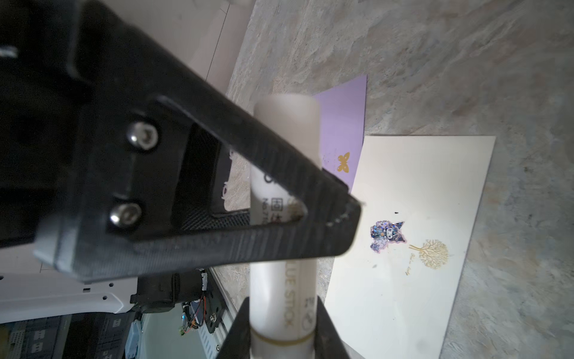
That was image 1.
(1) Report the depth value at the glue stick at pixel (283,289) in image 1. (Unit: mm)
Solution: 65
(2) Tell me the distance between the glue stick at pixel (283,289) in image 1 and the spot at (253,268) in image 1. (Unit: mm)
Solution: 12
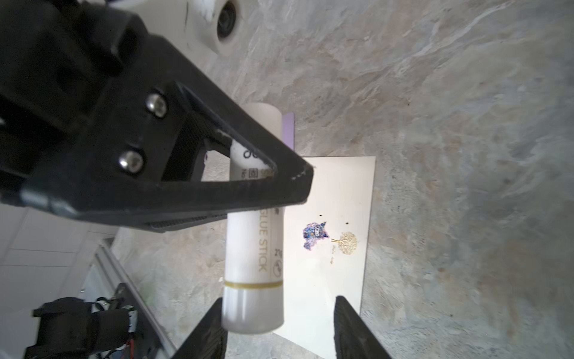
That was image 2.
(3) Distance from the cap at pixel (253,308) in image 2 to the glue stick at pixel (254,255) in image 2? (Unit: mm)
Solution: 18
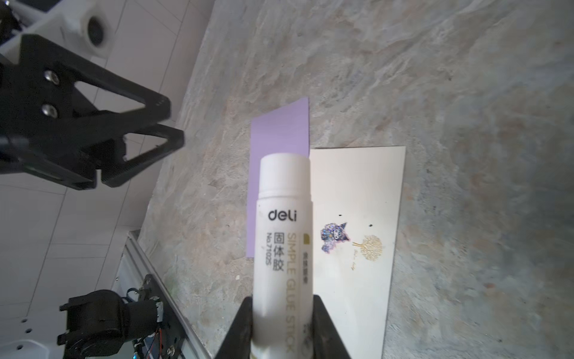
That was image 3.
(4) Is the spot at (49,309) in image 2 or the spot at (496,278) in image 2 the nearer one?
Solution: spot at (496,278) in image 2
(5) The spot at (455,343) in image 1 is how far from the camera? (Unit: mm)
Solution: 164
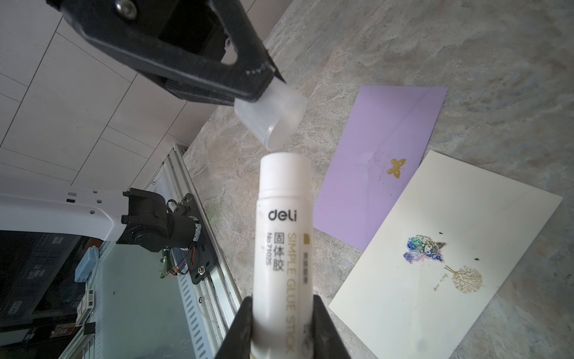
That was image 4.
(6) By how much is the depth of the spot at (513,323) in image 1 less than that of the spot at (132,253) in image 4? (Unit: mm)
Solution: 442
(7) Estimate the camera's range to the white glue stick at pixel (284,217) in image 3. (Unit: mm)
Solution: 78
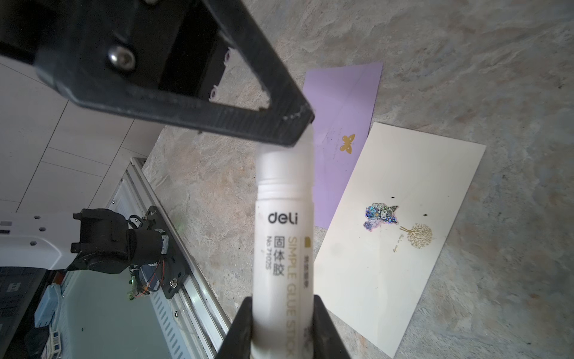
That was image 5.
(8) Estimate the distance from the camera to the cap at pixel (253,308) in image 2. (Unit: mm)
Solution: 76
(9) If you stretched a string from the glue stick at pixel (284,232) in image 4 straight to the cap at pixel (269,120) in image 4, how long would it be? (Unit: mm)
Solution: 47
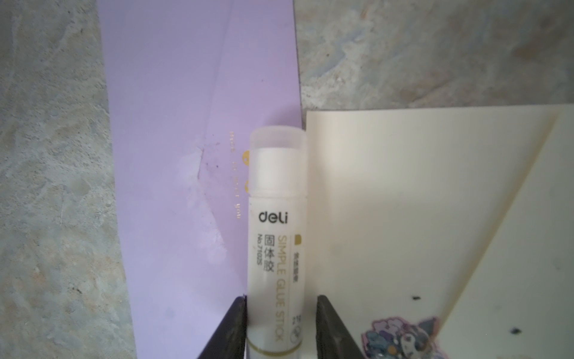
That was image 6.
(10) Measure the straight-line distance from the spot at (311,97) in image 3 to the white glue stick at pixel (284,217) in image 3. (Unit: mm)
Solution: 265
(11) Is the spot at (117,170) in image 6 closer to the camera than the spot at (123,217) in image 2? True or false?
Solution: false
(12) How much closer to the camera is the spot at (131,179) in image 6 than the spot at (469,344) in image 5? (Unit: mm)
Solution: 57
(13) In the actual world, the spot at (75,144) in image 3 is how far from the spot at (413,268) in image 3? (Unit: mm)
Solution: 280
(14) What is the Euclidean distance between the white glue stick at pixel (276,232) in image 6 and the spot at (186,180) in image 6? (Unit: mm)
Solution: 65
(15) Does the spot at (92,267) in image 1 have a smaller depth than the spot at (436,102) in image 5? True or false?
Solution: true
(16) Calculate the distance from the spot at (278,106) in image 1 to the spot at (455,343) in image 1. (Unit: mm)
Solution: 226
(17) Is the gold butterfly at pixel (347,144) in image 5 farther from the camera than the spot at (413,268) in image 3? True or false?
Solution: true
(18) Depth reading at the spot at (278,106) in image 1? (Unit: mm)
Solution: 62
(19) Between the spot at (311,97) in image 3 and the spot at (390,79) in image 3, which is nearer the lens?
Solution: spot at (390,79) in image 3
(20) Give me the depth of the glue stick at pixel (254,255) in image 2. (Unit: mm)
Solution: 78
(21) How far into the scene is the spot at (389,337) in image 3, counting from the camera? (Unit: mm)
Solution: 189
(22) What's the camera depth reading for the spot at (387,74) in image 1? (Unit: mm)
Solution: 245
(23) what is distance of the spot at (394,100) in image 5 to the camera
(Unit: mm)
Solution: 254
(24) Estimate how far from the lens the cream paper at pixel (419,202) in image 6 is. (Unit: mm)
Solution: 88
